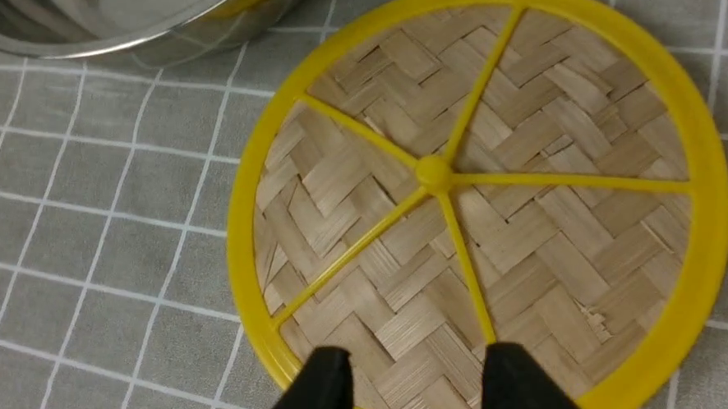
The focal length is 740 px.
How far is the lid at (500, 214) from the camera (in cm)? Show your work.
Physical size ≈ 22.3 cm
Edge pixels: (234, 297), (722, 146)
Size in the image = √((722 - 234)² + (297 - 146)²) = 511 px
Distance from the camera = focal length × physical size / size in the image = 740 × 22.3 / 511 = 32.3 cm
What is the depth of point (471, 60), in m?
0.343
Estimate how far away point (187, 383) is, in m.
0.361
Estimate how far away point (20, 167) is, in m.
0.441
